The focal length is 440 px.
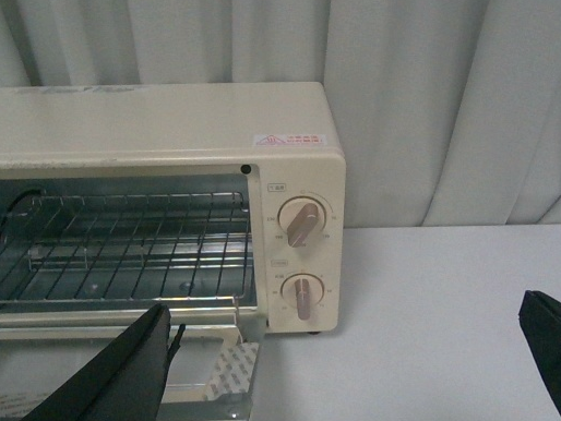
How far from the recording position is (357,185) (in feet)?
1.807

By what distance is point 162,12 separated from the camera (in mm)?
428

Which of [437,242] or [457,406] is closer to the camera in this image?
[457,406]

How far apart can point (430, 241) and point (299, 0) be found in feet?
1.096

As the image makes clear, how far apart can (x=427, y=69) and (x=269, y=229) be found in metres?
0.264

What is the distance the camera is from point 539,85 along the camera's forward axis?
442 millimetres

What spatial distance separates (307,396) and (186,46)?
35.9cm

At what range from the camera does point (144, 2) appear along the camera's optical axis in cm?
42.2

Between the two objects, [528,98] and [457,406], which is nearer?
[457,406]

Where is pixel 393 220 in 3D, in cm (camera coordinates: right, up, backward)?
(15.3, -1.4, -58.5)

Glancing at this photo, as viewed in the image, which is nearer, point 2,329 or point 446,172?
point 2,329

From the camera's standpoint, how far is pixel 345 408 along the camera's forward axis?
0.363 m

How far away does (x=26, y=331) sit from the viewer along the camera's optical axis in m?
0.388

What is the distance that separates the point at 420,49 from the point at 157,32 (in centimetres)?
27.0

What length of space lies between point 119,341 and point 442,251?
20.38 inches

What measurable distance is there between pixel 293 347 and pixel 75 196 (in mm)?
312

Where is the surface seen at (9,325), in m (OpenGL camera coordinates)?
(-0.239, -0.102, -0.387)

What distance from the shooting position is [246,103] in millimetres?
412

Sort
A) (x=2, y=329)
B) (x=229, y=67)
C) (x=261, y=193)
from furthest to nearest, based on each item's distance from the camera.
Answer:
(x=229, y=67) > (x=2, y=329) > (x=261, y=193)

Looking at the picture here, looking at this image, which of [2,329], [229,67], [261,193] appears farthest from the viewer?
[229,67]

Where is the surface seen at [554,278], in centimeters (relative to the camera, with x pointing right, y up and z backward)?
(32.3, -8.0, -49.8)

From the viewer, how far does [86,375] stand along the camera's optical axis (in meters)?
0.076

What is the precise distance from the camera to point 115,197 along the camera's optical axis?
0.525 metres
